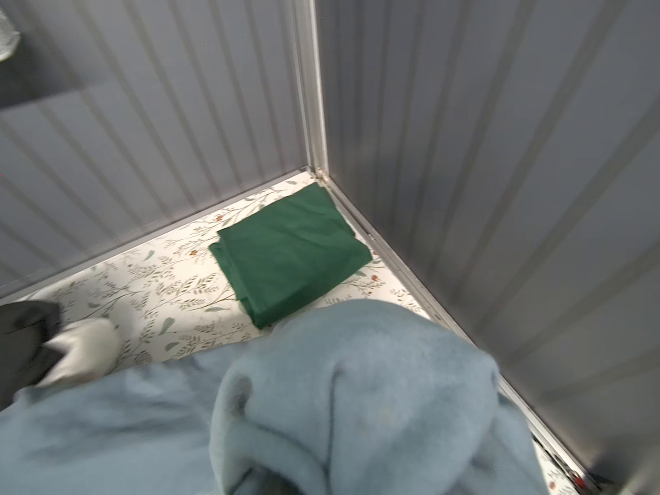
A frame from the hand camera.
**Question:** I need to know: is the spot at (626, 357) nearer the camera than the spot at (576, 75) is?
**Answer:** No.

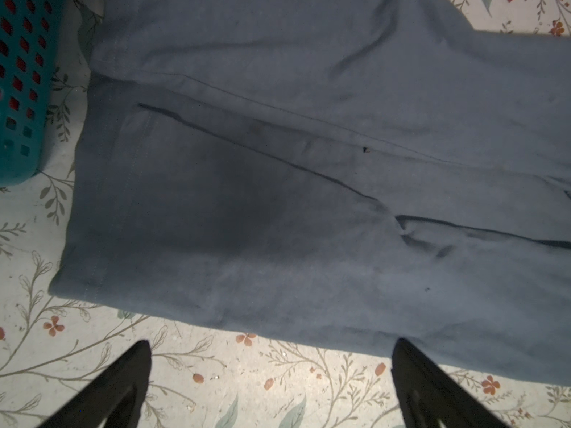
**Question:** I need to know: is the spot at (35, 36) nearer the camera than the spot at (447, 153) is?
**Answer:** Yes.

